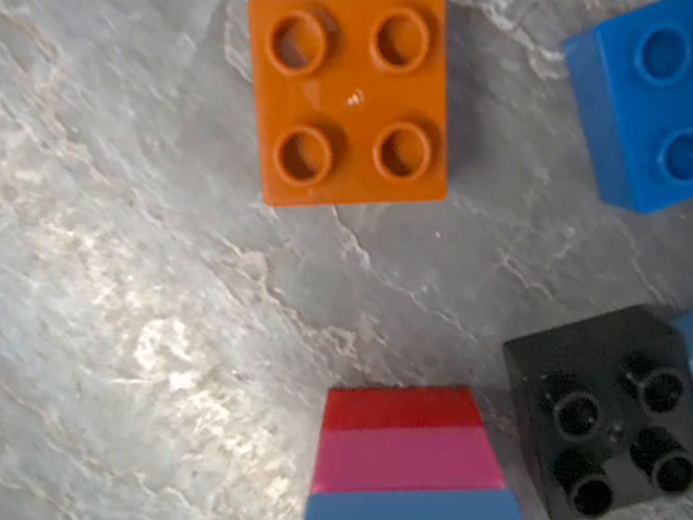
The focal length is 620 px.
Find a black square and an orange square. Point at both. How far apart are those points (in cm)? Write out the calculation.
Black square: at (600, 373), depth ≈ 11.6 cm
Orange square: at (348, 54), depth ≈ 10.0 cm
Offset across the image ≈ 6.7 cm
Depth offset = 11.6 - 10.0 = 1.6 cm
Total distance = sqrt(offset across the image^2 + depth offset^2) = sqrt(6.7^2 + 1.6^2) = 6.9 cm
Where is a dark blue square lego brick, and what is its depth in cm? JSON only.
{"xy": [687, 88], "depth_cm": 10.6}
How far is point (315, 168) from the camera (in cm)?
10.4
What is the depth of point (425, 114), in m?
0.103
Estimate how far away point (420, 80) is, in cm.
10.2
